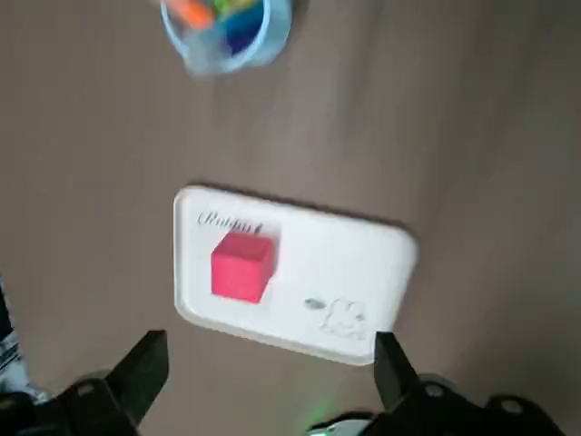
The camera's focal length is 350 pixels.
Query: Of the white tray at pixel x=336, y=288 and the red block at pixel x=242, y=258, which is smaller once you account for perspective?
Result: red block
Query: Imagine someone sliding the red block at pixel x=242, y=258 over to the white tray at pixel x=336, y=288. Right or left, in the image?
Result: right
